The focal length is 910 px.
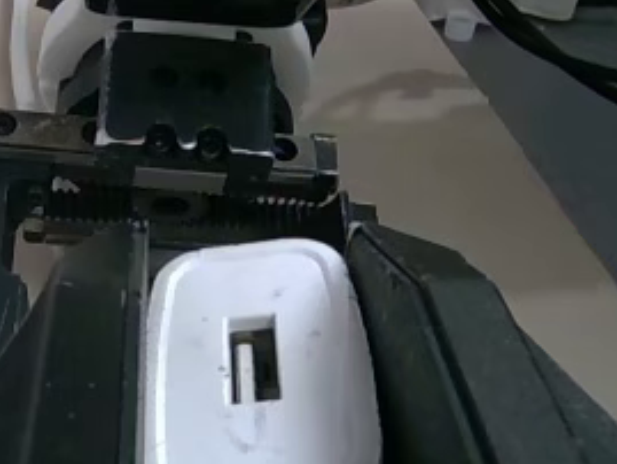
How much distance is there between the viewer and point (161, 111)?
0.182 meters

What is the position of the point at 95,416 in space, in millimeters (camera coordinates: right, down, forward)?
(-16, 14, 66)

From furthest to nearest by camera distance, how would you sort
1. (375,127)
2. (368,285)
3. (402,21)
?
(402,21) → (375,127) → (368,285)

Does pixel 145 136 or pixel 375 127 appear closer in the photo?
pixel 145 136

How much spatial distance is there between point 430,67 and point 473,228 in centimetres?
9.1

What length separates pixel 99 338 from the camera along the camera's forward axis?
73mm

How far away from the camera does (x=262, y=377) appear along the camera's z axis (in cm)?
8.7

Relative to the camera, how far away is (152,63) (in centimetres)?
18.5

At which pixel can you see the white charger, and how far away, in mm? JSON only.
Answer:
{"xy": [258, 387], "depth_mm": 86}

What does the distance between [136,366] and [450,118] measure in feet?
0.866

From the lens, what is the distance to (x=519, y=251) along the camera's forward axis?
0.272m

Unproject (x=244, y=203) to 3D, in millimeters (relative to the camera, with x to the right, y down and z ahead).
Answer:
(-14, -6, 199)

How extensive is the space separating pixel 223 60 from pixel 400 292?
0.387 ft

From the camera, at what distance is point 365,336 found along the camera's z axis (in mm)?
90

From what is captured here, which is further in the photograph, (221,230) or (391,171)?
(391,171)

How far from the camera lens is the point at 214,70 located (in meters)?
0.189

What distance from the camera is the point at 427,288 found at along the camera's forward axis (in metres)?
0.080

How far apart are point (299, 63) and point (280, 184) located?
0.032 metres
